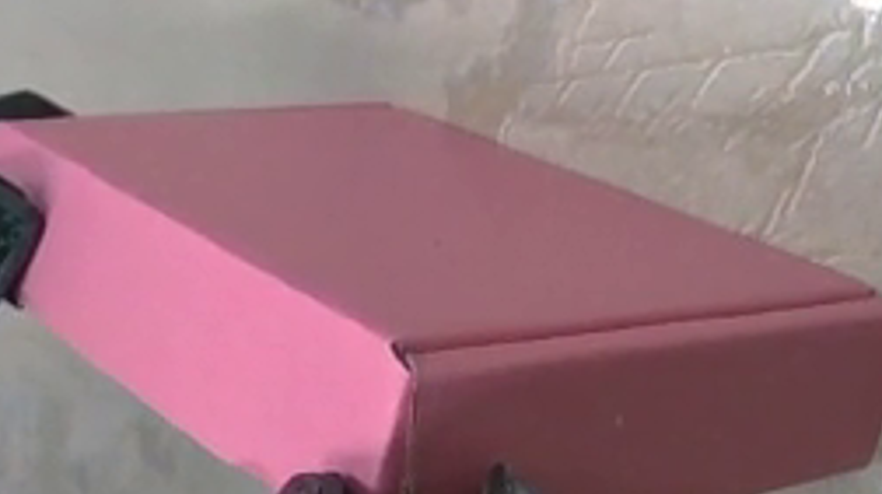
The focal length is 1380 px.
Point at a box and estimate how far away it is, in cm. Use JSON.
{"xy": [369, 292], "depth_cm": 15.6}
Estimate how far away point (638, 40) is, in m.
0.219
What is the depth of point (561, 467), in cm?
15.2
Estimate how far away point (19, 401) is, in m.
0.471
